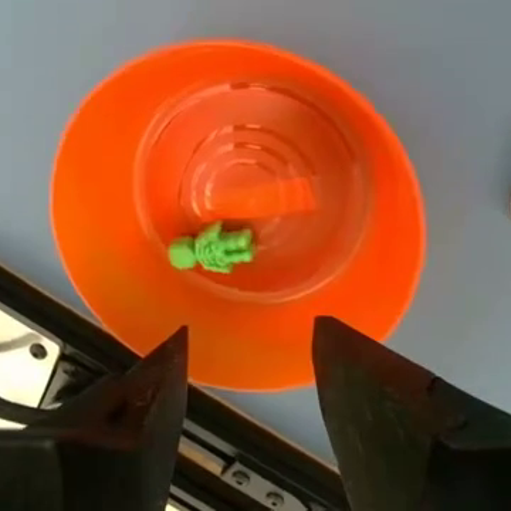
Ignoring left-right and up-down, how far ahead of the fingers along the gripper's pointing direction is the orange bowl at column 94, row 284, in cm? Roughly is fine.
around 6 centimeters
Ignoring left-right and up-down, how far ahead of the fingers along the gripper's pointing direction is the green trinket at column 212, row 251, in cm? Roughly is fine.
around 8 centimeters
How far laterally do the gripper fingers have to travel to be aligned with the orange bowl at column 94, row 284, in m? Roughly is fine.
left by 0.05 meters
